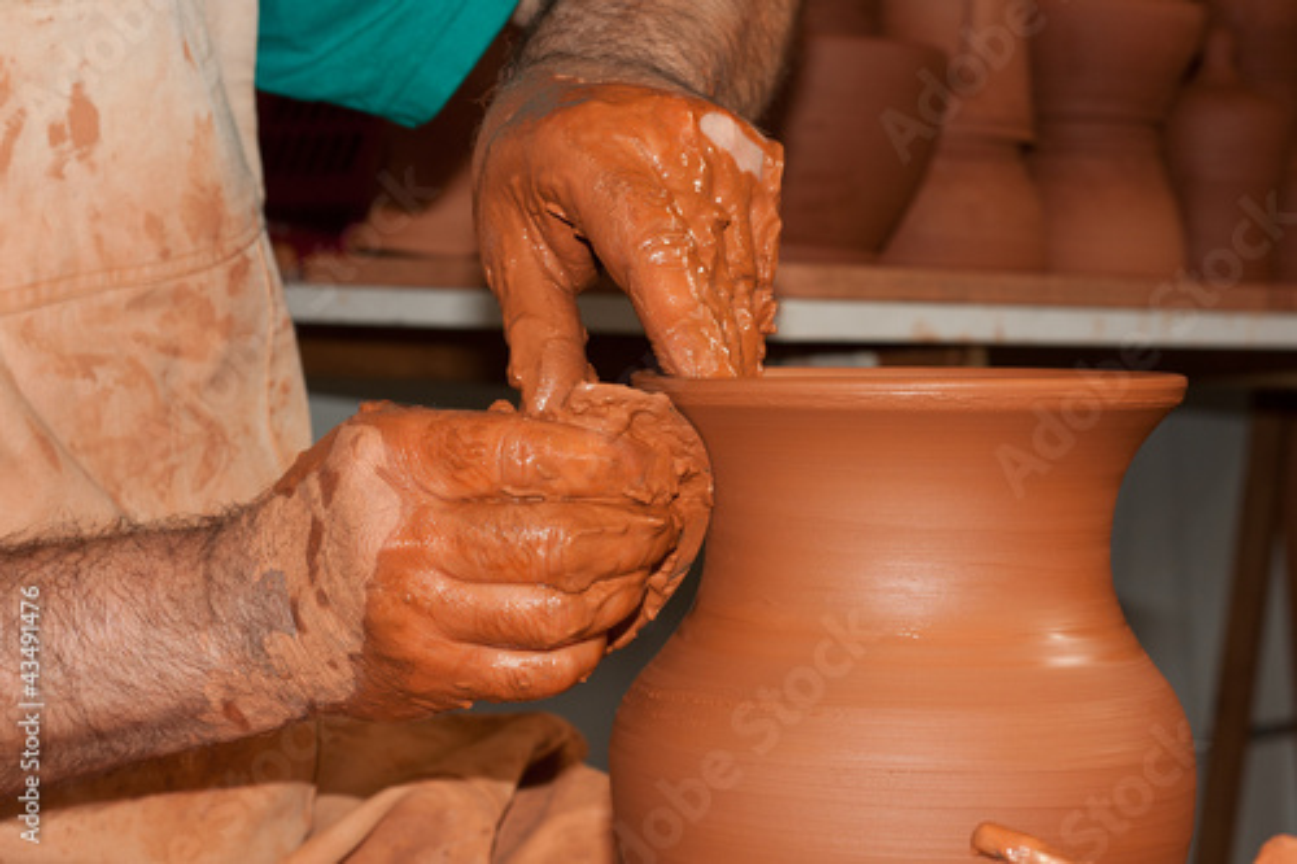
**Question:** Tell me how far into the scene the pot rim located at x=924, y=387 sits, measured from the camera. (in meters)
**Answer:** The pot rim located at x=924, y=387 appears at a camera distance of 0.756 meters.

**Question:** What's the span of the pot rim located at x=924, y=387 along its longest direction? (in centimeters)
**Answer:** Taking its longest dimension, the pot rim located at x=924, y=387 measures about 18.0 centimeters.

